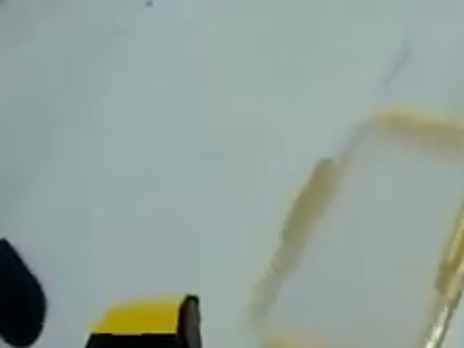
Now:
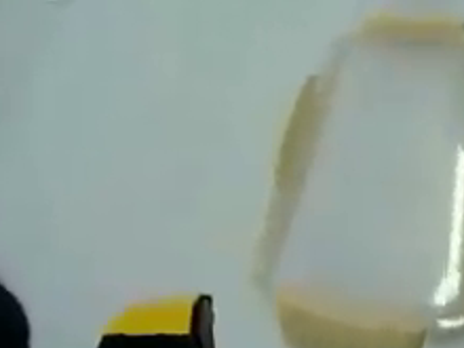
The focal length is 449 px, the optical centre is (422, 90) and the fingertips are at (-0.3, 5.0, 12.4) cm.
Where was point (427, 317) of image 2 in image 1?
out of view
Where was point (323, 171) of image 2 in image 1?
[323, 239]
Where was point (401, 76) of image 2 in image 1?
[405, 168]
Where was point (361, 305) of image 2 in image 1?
out of view
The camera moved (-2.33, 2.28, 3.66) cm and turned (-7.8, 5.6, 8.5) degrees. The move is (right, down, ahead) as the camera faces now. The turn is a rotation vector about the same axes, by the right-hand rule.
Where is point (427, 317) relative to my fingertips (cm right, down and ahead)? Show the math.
Same point in image 1: out of view, so can't triangulate
Depth by eye ≈ 18.2 cm
Right of the camera ≈ 0.2 cm
Down from the camera ≈ 10.1 cm
From the fingertips = (right, down, depth) - fingertips = (0.2, 10.1, 18.2) - (-0.3, 5.0, 12.4) = (0.5, 5.1, 5.8) cm
If I closed now, would that point be between the fingertips? no
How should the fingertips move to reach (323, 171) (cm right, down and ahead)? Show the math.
Same point in image 1: (323, 239)
Lens distortion: too large to triangulate
Depth by eye ≈ 23.1 cm
Right of the camera ≈ -5.2 cm
Down from the camera ≈ 4.3 cm
From the fingertips = (right, down, depth) - fingertips = (-5.2, 4.3, 23.1) - (-0.3, 5.0, 12.4) = (-4.9, -0.7, 10.7) cm
If I closed now, would that point be between the fingertips? no
